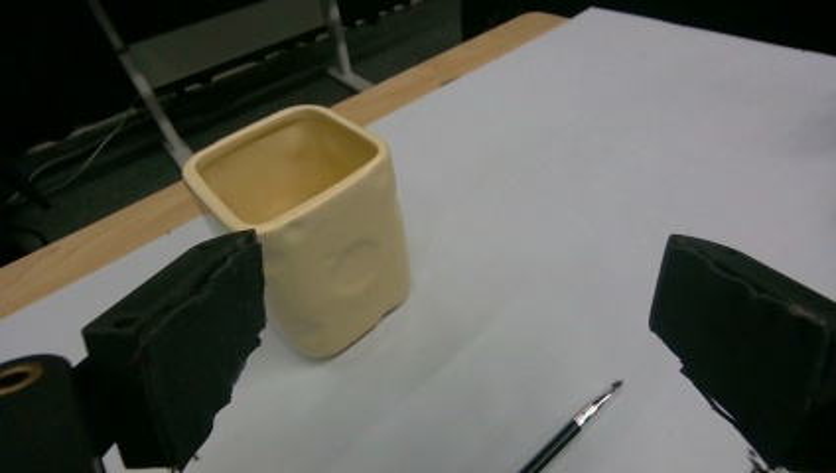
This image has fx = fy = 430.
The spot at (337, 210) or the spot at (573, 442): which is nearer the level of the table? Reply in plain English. Of the spot at (337, 210) and the spot at (573, 442), the spot at (573, 442) is lower.
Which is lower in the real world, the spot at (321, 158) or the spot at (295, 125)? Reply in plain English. Of the spot at (321, 158) and the spot at (295, 125), the spot at (321, 158) is lower.
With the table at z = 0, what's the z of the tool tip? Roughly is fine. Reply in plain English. To bring its tips level with the table, the hand must descend 0.14 metres.
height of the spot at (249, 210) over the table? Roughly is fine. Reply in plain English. Measured up from the table, the spot at (249, 210) is at 0.07 metres.
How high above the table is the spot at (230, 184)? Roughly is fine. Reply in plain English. Relative to the table, the height of the spot at (230, 184) is 0.09 metres.
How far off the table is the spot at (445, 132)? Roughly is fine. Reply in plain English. The spot at (445, 132) is 0.00 metres above the table.
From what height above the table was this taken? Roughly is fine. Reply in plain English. The lens's height over the table is 0.23 metres.
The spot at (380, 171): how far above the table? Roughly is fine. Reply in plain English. The spot at (380, 171) is 0.11 metres above the table.
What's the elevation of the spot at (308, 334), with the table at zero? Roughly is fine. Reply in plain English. The spot at (308, 334) is 0.03 metres above the table.
